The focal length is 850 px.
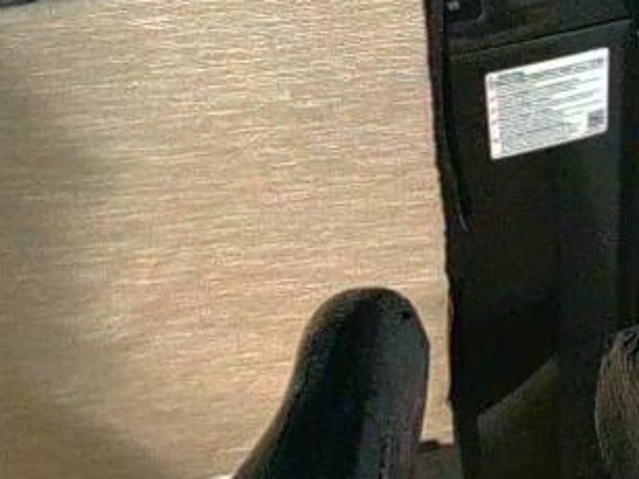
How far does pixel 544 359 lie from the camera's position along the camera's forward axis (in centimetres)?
47.3

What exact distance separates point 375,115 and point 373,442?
1.069 ft

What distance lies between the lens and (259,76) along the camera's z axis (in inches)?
14.95

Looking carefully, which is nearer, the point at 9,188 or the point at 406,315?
the point at 406,315

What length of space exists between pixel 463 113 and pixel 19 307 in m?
0.239

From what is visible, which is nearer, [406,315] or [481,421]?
[406,315]

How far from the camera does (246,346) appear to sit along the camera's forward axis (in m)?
0.446

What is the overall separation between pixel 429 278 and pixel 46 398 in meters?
0.215

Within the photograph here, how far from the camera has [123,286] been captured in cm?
43.1

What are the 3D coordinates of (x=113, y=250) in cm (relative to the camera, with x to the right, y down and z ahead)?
(-9.7, 0.6, 42.1)

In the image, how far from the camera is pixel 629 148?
1.350ft

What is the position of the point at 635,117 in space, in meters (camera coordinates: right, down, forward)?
(0.158, -0.061, 0.404)

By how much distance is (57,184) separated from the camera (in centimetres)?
40.7

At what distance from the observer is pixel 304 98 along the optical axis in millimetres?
384

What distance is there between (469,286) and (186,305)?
14.5 cm

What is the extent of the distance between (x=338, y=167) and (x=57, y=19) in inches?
5.30

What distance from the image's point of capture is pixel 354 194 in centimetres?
40.5

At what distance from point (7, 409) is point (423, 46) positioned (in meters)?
0.293

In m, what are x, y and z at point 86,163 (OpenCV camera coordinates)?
(-0.104, -0.034, 0.402)

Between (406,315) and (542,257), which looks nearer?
(406,315)

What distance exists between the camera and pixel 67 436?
480 millimetres
